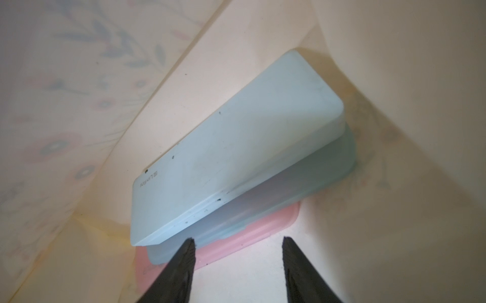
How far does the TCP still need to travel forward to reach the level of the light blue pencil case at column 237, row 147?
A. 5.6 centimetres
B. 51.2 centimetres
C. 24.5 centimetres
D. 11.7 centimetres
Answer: A.
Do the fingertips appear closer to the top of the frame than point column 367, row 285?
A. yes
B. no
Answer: A.
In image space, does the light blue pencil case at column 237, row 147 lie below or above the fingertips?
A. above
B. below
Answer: A.
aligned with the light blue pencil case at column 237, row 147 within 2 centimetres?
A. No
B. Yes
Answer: A.
